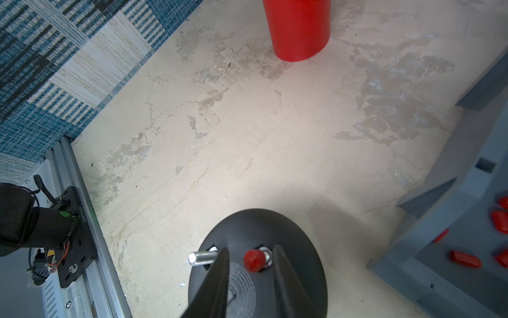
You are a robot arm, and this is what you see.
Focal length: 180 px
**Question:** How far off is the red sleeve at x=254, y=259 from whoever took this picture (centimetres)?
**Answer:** approx. 10.9 centimetres

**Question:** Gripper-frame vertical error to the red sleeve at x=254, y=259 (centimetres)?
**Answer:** down 1.3 centimetres

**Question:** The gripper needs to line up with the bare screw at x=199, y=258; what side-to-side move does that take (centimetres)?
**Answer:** left 3.5 centimetres

